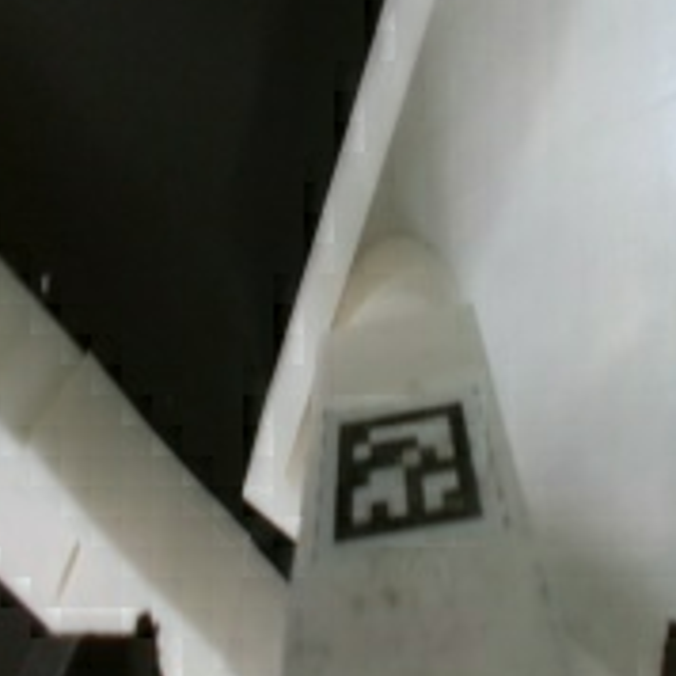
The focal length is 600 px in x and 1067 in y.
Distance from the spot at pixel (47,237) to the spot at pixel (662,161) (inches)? ~5.5 in
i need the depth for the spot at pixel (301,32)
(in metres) ~0.131 m
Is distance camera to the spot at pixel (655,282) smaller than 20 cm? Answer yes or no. yes
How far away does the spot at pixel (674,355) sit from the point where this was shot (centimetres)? ~14.0 cm
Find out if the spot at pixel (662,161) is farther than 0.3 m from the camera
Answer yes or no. no
